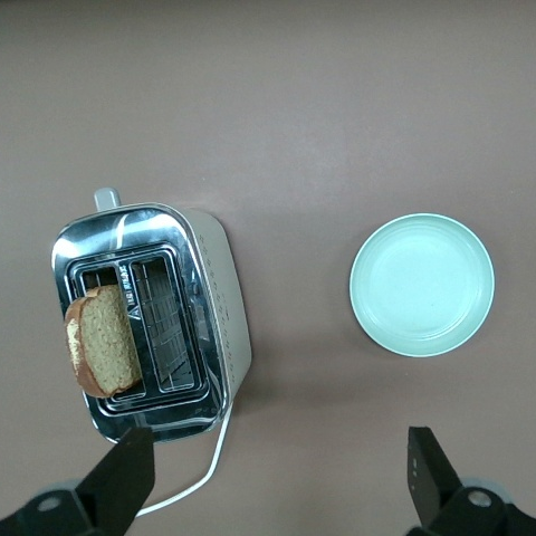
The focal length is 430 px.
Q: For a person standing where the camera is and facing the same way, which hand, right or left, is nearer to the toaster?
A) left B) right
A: A) left
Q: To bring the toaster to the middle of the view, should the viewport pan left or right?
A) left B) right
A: A) left
